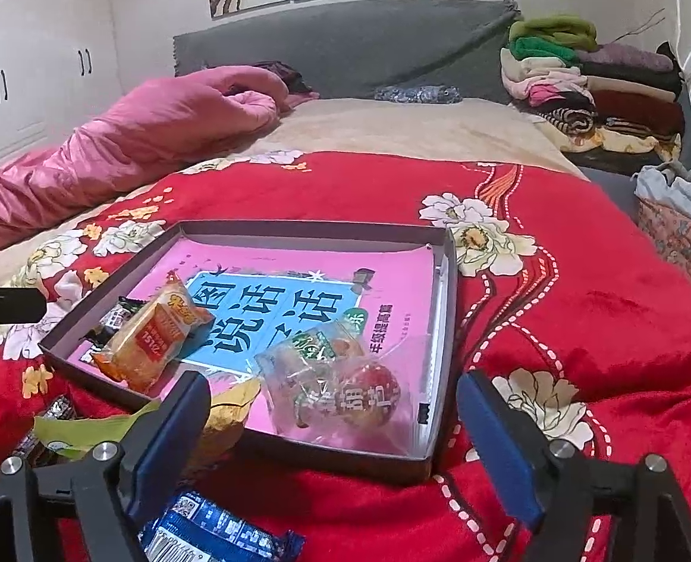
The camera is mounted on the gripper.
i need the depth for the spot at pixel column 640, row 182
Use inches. approximately 41.0 inches
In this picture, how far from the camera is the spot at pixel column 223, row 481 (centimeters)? approximately 15.9 centimeters
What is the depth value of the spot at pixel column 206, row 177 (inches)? approximately 23.4 inches
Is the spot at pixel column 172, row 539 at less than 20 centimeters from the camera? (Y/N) Y
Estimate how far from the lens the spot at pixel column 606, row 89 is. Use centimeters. approximately 113.7 centimeters
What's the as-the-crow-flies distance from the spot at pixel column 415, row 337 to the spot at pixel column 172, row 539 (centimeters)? approximately 19.3 centimeters
